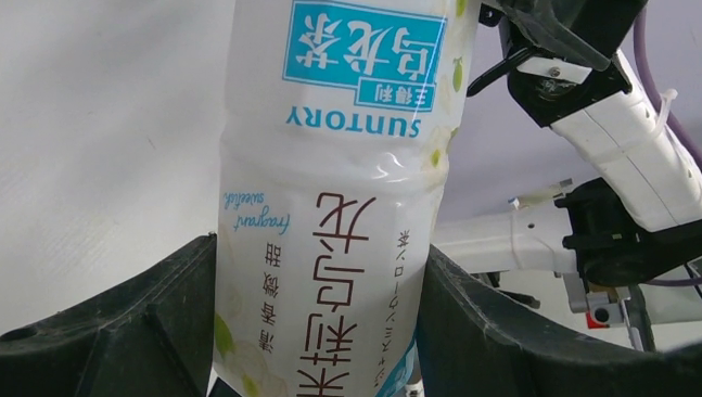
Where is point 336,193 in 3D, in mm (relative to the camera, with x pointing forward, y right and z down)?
(102, -3, -1)

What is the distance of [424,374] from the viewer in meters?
0.120

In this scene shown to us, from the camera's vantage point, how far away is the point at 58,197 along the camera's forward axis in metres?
0.372

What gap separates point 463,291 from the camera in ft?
0.324

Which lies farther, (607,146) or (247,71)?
(607,146)

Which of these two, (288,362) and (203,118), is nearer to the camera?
(288,362)

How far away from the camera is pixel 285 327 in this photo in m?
0.111

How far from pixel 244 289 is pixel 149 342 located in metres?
0.032

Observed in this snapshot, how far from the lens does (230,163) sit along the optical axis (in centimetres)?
10.9

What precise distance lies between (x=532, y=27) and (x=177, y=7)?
0.521 metres

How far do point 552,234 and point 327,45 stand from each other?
0.446 m

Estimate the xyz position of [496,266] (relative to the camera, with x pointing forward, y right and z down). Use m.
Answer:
(0.514, 0.156, 0.073)

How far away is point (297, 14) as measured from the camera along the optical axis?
0.092m

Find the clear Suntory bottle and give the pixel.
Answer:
(342, 123)

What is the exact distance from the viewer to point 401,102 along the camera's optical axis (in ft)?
0.325

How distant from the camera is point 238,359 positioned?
0.118m

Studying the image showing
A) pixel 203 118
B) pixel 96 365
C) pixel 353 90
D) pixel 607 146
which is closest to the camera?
pixel 96 365

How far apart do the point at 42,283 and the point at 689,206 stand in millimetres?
520
